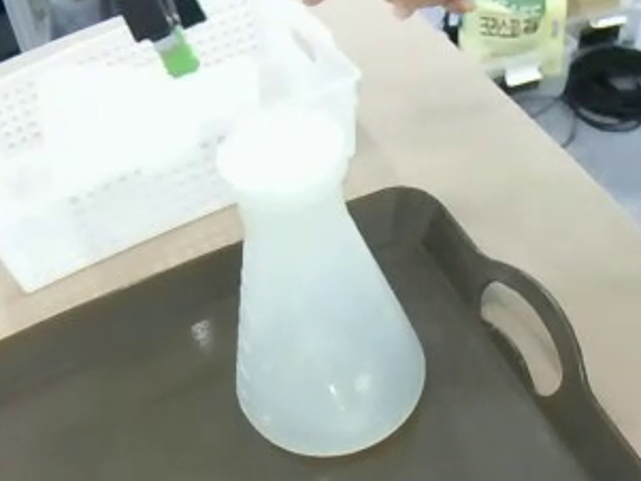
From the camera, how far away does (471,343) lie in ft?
1.443

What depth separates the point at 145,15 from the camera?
49.9 cm

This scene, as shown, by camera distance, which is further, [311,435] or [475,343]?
[475,343]

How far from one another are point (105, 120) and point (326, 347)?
0.976 feet

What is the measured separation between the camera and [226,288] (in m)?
0.492

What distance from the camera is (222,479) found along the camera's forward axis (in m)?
0.400

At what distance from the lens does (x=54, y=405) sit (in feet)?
1.495

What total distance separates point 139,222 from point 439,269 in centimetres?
21.4

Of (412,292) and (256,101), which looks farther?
(256,101)

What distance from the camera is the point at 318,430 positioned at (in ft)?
1.234

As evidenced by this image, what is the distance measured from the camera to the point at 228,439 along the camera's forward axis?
41.9 cm

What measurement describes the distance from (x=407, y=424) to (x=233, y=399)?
4.07 inches

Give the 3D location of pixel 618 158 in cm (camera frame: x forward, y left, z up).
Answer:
(185.3, -74.5, 22.2)

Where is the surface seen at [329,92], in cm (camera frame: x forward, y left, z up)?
(52.7, -0.4, 10.2)

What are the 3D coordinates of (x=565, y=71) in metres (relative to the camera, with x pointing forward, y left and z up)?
(2.054, -0.667, 0.486)

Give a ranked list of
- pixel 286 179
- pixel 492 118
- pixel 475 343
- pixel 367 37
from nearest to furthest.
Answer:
1. pixel 286 179
2. pixel 475 343
3. pixel 492 118
4. pixel 367 37

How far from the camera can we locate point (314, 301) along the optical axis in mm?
342

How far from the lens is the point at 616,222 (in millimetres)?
499

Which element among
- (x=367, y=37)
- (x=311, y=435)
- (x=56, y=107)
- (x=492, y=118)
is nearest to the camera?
(x=311, y=435)

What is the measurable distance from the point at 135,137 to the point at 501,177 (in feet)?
0.904

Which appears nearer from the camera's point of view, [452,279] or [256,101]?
[452,279]

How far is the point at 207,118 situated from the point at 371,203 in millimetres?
171

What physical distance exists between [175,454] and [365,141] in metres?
0.293
